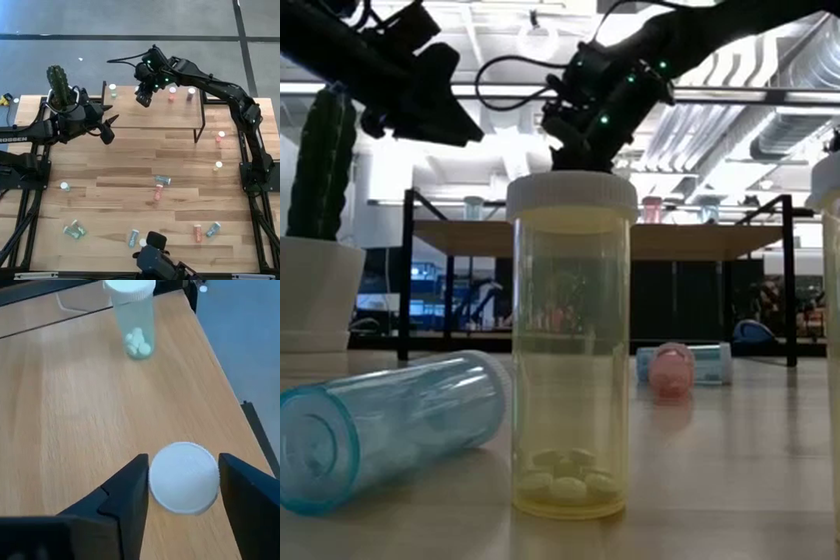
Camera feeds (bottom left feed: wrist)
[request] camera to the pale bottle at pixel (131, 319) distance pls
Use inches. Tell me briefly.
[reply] Measured from the camera, the pale bottle at pixel (131, 319) is 5.6in away.
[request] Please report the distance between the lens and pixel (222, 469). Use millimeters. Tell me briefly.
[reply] Relative to the camera, pixel (222, 469) sits at a depth of 97mm.
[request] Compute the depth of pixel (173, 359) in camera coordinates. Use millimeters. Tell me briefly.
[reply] Seen from the camera, pixel (173, 359) lies at a depth of 174mm.
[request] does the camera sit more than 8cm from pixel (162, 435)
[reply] yes
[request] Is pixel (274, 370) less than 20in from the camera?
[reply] no
